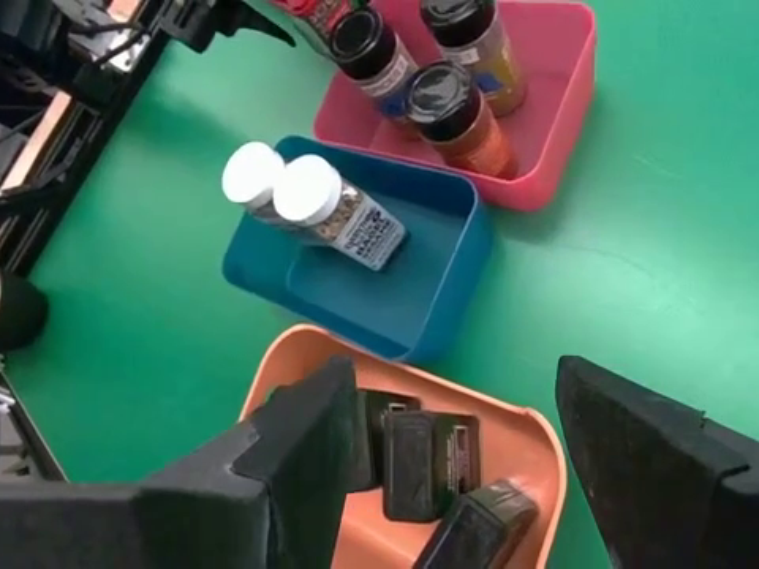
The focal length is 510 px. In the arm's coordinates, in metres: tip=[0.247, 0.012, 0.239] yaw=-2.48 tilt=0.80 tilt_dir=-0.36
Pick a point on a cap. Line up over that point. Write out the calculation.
Cap: pixel (307, 187)
Spot straight below the gripper: (613, 420)
Offset right in the image ≈ -0.155 m
Offset up in the image ≈ 0.143 m
Image right, in the arm's axes = (cos(yaw), sin(yaw)) = (cos(-2.48), sin(-2.48)) = (-0.789, -0.614)
Image up, in the arm's axes = (-sin(yaw), cos(yaw)) = (0.614, -0.789)
Move = offset right × image right + offset up × image up = -0.155 × (-0.789, -0.614) + 0.143 × (0.614, -0.789) = (0.210, -0.018) m
Goal = tip + move = (0.247, 0.012) + (0.210, -0.018) = (0.457, -0.006) m
Distance to move = √(0.210² + (-0.018)²) = 0.211 m
Lined up already (within 0.02 m)? 0.211 ≥ 0.02, so no
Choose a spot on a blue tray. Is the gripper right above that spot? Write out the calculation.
Blue tray: pixel (392, 308)
Spot straight below the gripper: (613, 420)
Offset right in the image ≈ -0.153 m
Offset up in the image ≈ 0.087 m
Image right, in the arm's axes = (cos(yaw), sin(yaw)) = (cos(-2.48), sin(-2.48)) = (-0.789, -0.614)
Image up, in the arm's axes = (-sin(yaw), cos(yaw)) = (0.614, -0.789)
Move = offset right × image right + offset up × image up = -0.153 × (-0.789, -0.614) + 0.087 × (0.614, -0.789) = (0.174, 0.025) m
Goal = tip + move = (0.247, 0.012) + (0.174, 0.025) = (0.421, 0.037) m
Distance to move = √(0.174² + 0.025²) = 0.176 m
Lined up (within 0.02 m)? 0.176 ≥ 0.02, so no
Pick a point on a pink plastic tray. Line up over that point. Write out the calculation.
Pink plastic tray: pixel (551, 29)
Spot straight below the gripper: (613, 420)
Offset right in the image ≈ -0.006 m
Offset up in the image ≈ 0.256 m
Image right, in the arm's axes = (cos(yaw), sin(yaw)) = (cos(-2.48), sin(-2.48)) = (-0.789, -0.614)
Image up, in the arm's axes = (-sin(yaw), cos(yaw)) = (0.614, -0.789)
Move = offset right × image right + offset up × image up = -0.006 × (-0.789, -0.614) + 0.256 × (0.614, -0.789) = (0.162, -0.198) m
Goal = tip + move = (0.247, 0.012) + (0.162, -0.198) = (0.409, -0.186) m
Distance to move = √(0.162² + (-0.198)²) = 0.256 m
Lined up already (within 0.02 m)? 0.256 ≥ 0.02, so no
